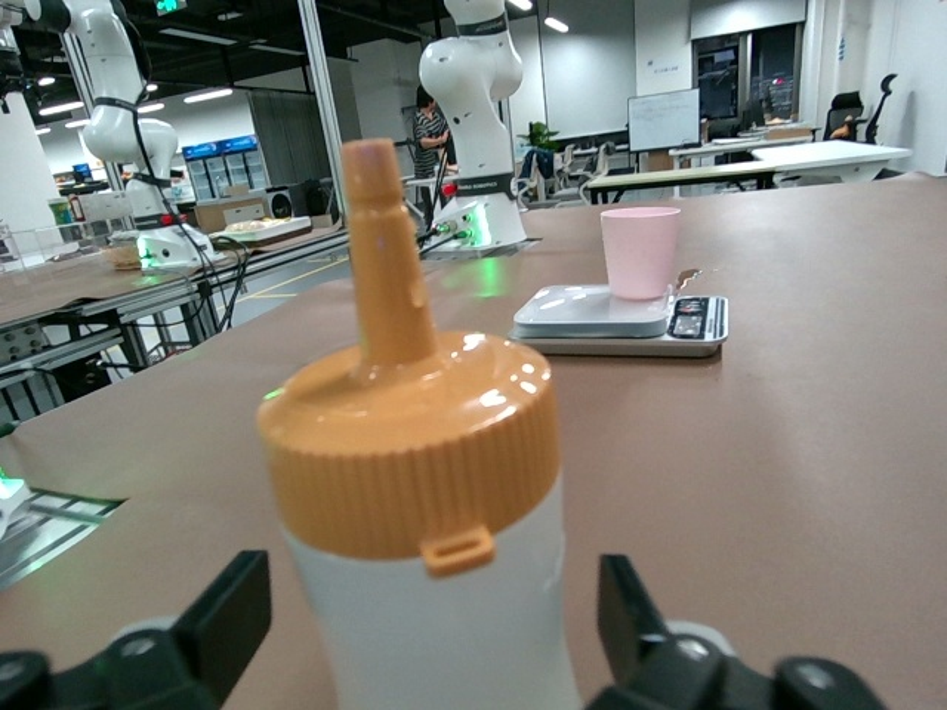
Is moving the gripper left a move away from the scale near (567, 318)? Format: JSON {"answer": true}
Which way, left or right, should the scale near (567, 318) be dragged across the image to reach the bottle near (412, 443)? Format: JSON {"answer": "left"}
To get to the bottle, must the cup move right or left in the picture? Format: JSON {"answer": "left"}
